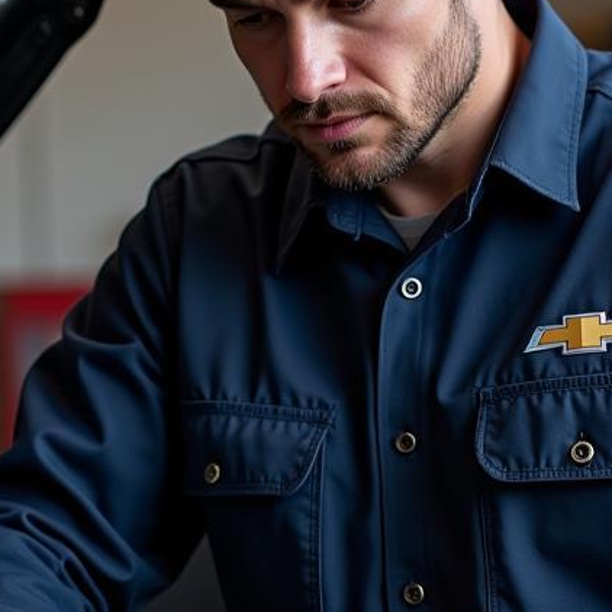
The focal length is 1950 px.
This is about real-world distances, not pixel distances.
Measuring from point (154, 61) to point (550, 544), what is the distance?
9211mm

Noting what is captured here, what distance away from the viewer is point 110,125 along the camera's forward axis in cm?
1041

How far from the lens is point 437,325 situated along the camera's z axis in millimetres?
1487

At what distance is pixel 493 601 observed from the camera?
1389mm

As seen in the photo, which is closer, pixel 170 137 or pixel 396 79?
pixel 396 79

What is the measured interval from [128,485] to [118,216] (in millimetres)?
8959

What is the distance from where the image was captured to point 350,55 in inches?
55.5

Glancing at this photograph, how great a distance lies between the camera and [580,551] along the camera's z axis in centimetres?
139

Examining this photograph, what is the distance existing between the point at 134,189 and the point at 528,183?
9.13m

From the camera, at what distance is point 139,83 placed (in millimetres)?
10422

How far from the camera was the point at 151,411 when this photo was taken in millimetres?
1604

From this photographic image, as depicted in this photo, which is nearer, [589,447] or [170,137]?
[589,447]

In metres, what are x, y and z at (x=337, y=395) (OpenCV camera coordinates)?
(0.02, 0.07, 1.52)

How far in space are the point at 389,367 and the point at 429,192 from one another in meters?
0.16

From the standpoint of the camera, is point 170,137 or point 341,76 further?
point 170,137

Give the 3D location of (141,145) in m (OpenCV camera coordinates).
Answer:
(-0.87, -0.85, 10.44)

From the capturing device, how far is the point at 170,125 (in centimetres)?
1046

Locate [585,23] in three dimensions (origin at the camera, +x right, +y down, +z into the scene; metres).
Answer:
(1.49, -1.50, 10.48)

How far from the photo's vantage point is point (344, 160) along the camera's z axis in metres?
1.43

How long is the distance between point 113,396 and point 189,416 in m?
0.07

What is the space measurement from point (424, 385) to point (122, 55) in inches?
357
